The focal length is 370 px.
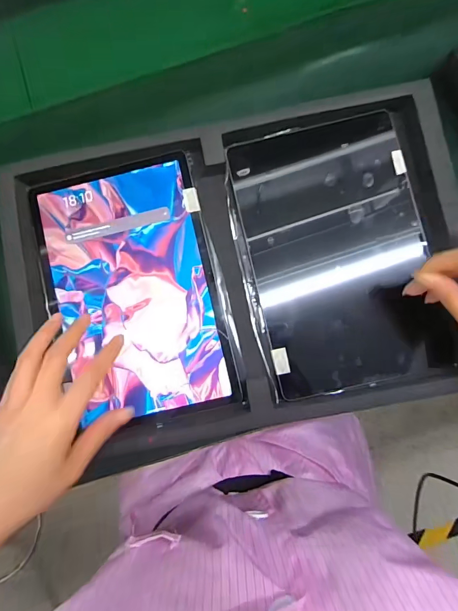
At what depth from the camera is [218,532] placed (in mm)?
279

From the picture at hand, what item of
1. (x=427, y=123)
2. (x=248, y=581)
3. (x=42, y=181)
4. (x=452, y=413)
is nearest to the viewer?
(x=248, y=581)

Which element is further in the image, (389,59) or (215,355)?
(389,59)

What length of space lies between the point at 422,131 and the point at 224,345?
10.82 inches

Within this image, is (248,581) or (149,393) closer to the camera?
(248,581)

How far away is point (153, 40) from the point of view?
56.5 centimetres

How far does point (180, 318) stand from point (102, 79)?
424mm

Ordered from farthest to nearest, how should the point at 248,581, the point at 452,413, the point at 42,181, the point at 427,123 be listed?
1. the point at 452,413
2. the point at 42,181
3. the point at 427,123
4. the point at 248,581

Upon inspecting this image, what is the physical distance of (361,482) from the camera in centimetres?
49.3

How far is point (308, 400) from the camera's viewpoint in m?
0.35

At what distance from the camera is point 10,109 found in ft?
1.60

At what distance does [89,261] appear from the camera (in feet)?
1.20

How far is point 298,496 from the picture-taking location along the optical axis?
0.35 meters

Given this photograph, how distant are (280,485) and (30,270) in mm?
324

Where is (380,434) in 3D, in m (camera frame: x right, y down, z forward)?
(0.448, 0.382, 1.100)

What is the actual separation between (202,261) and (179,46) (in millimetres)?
428

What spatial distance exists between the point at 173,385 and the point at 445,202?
304 millimetres

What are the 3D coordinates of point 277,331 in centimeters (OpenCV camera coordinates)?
(4.6, 2.4, 35.3)

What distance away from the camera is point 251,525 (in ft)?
0.95

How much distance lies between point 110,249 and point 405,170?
0.30 m

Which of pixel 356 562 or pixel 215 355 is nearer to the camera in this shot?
pixel 356 562

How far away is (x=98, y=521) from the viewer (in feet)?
1.84

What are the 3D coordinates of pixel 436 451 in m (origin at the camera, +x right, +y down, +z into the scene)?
(0.587, 0.412, 1.050)
